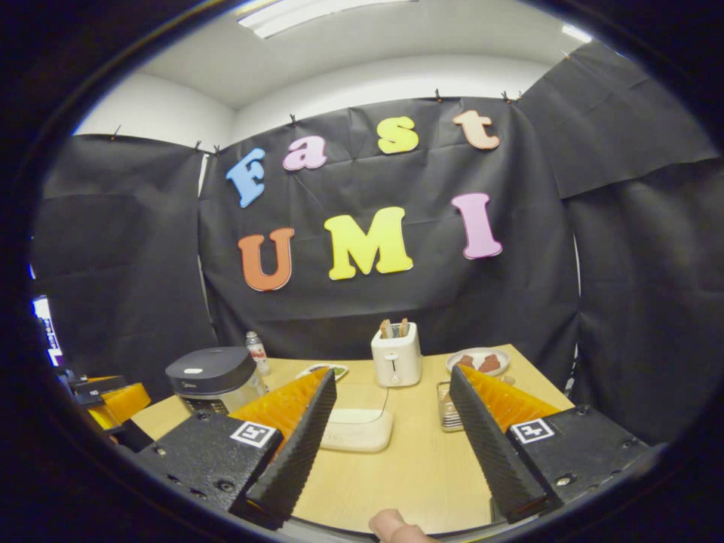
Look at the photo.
(1) 50 inches — is the point at 428,385 closer than that to the camera? (Y/N)
Solution: Y
(2) Which sits in front relative to the camera, the point at 239,293 or the point at 535,200?
Solution: The point at 535,200 is nearer.
(3) In terms of distance from the camera, does the point at 246,145 exceed the point at 367,374? (Y/N)
Solution: Y
(4) Estimate, in the real 3D scene, the distance from the point at 246,145 to the point at 289,306.
Solution: That's roughly 42.0 inches.
(5) Kindly provide the distance between the point at 239,293 and the point at 304,208.
Solution: Just about 21.5 inches.
(6) How far away from the viewer does the point at 304,208 sit?
Solution: Estimated at 41.2 inches.
(7) Depth of the point at 289,306 from the viewer?
Solution: Estimated at 40.7 inches.
